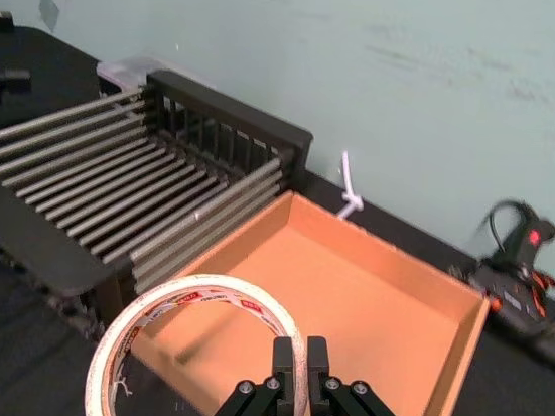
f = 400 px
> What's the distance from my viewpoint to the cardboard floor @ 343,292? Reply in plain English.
In camera coordinates, the cardboard floor @ 343,292 has a depth of 34.8 centimeters.
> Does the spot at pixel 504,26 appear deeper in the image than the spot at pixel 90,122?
no
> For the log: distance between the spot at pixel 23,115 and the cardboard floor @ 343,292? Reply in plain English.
Taking depth into account, the spot at pixel 23,115 and the cardboard floor @ 343,292 are 46.7 centimeters apart.
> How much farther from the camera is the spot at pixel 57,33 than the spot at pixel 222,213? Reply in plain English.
The range offset of the spot at pixel 57,33 beyond the spot at pixel 222,213 is 43.5 centimeters.
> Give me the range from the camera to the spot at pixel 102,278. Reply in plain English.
Along the camera's viewing axis, the spot at pixel 102,278 is 22.0 centimeters out.
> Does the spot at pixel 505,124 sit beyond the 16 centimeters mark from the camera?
yes
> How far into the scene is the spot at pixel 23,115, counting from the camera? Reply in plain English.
Measured from the camera, the spot at pixel 23,115 is 52.1 centimeters away.
